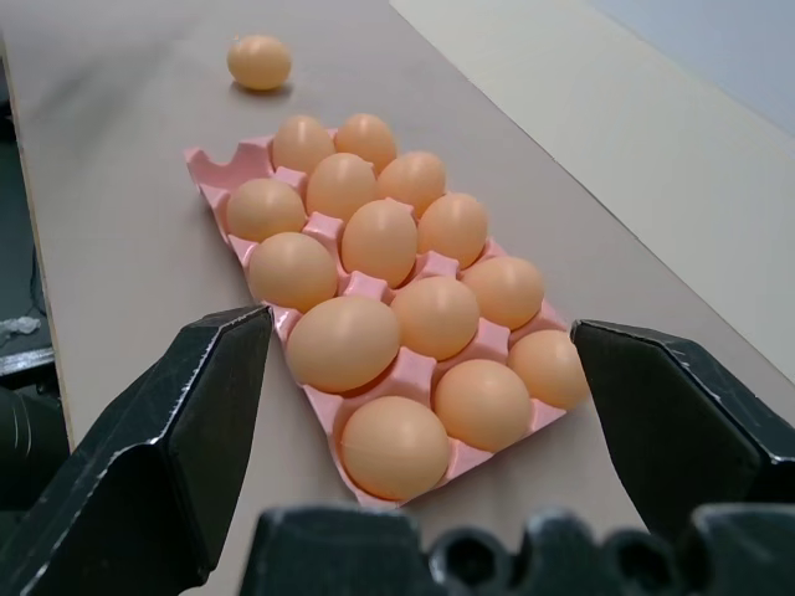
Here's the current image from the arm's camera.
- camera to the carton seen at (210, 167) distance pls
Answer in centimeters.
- Approximately 28.6 cm.
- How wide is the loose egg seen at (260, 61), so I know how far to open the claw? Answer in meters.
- Something like 0.048 m.
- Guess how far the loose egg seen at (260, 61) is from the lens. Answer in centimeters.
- Roughly 37.1 cm.
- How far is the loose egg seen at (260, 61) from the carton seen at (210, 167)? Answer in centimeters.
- 13.4 cm
